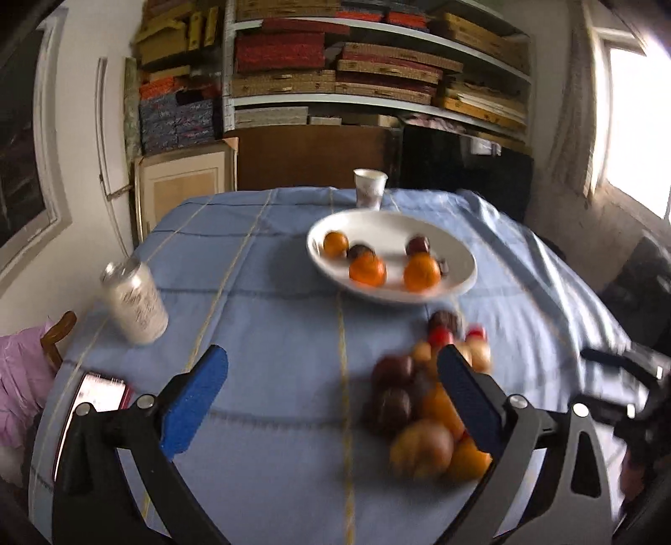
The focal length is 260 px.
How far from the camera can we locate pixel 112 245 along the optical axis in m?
1.043

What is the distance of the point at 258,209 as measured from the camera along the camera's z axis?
1.804 ft

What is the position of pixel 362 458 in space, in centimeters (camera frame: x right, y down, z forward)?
(2.4, 14.2, 16.4)

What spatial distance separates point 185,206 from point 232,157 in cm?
75.4

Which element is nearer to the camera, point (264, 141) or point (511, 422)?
point (511, 422)

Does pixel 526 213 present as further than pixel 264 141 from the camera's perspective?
Yes

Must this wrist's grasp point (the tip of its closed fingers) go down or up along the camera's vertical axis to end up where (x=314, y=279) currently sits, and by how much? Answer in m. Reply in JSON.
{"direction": "up", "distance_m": 0.031}

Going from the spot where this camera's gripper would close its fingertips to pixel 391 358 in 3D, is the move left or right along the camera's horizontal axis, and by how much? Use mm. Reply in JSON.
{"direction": "right", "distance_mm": 52}

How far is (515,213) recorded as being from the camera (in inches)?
53.16

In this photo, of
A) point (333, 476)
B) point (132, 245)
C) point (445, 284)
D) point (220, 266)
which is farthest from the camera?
point (132, 245)

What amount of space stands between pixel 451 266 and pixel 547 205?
1510 mm

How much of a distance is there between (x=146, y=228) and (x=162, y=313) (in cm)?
135.0

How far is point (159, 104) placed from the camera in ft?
3.322

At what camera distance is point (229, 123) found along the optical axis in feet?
3.712

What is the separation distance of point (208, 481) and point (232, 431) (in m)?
0.052

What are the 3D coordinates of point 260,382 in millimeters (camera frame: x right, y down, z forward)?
(-67, 98, 220)

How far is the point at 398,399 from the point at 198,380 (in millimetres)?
153

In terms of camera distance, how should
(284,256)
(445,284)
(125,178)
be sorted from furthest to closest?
1. (125,178)
2. (284,256)
3. (445,284)

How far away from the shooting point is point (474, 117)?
1.129 m

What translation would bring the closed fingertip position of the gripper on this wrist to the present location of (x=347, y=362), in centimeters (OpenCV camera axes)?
(1.6, 5.0, 11.4)

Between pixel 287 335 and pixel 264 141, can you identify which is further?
pixel 264 141

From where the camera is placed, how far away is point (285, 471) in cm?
15.3

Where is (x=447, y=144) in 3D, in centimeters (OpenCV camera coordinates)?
(62.2, -71.4, 116.0)

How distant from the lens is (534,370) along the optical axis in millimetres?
222

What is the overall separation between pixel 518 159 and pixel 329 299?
1.636 metres

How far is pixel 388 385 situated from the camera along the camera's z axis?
0.199 meters

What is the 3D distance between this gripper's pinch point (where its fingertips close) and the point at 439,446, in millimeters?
111
